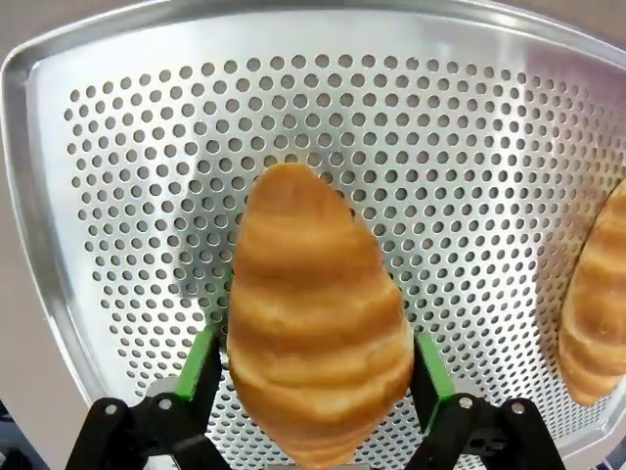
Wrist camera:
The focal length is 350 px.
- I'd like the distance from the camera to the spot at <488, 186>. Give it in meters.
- 0.132 meters
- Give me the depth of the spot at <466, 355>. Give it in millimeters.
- 165 millimeters
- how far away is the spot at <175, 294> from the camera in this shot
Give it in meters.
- 0.140 meters
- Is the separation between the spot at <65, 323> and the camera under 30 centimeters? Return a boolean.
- true
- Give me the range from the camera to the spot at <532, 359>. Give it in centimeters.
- 17.1 centimeters
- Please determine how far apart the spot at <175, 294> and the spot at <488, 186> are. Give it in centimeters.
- 13.7 centimeters
